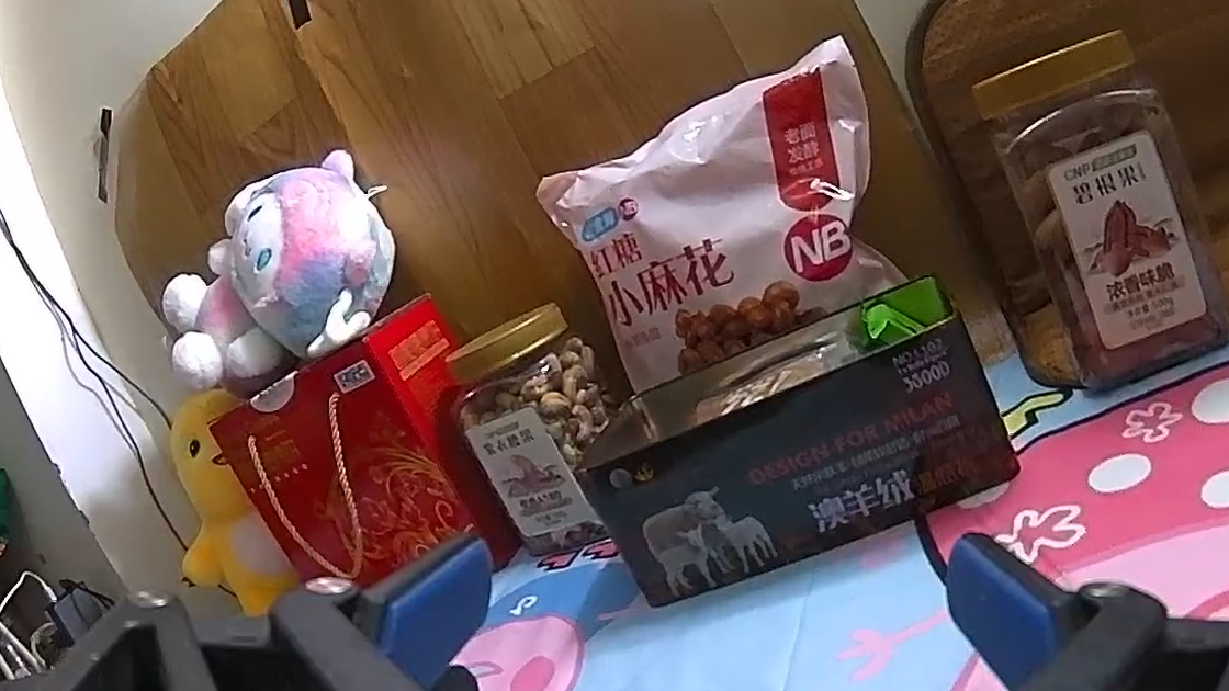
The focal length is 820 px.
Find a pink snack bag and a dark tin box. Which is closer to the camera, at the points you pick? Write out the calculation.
Pink snack bag: pixel (714, 242), depth ≈ 52.0 cm
Dark tin box: pixel (800, 445), depth ≈ 37.8 cm
Depths: 37.8 < 52.0
Closer to the camera: dark tin box
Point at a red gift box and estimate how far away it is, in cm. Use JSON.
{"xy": [354, 466], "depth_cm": 56.3}
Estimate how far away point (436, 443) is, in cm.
55.6
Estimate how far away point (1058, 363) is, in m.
0.454
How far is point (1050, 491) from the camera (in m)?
0.338
